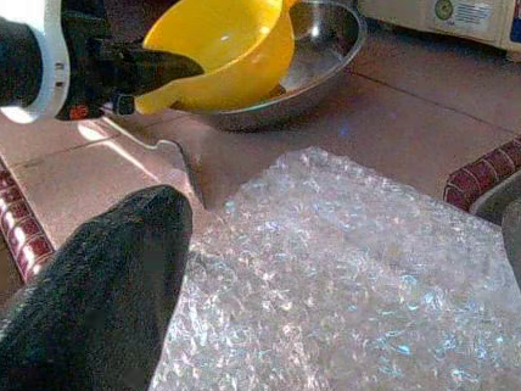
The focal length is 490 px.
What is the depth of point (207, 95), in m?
0.323
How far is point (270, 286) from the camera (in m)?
0.181
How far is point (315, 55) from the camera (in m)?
0.421
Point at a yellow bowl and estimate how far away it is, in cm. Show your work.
Pixel: (229, 35)
Endpoints: (145, 40), (292, 35)
Size in the image = √((292 − 145)² + (40 − 35)²) = 147 px
Real size ≈ 10.7 cm
Depth = focal length × real size / size in the image = 490 × 10.7 / 147 = 35.7 cm
